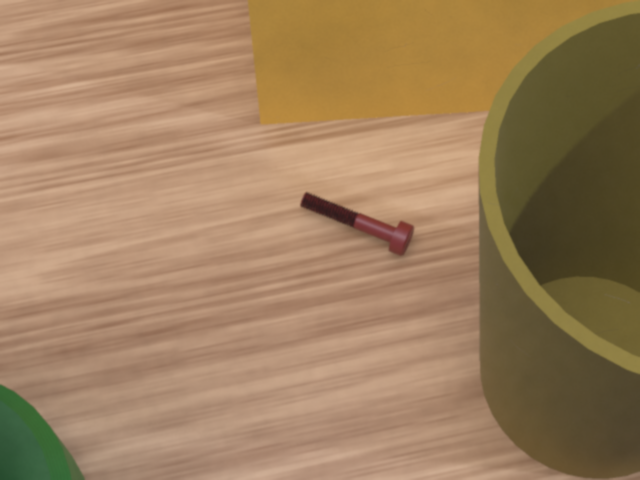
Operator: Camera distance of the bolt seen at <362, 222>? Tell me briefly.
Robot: Approximately 32.5 cm.
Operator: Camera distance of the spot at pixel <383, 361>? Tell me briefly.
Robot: Approximately 31.4 cm.
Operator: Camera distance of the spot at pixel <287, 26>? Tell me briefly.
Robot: Approximately 30.5 cm.
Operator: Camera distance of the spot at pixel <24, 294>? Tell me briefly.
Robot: Approximately 32.4 cm.
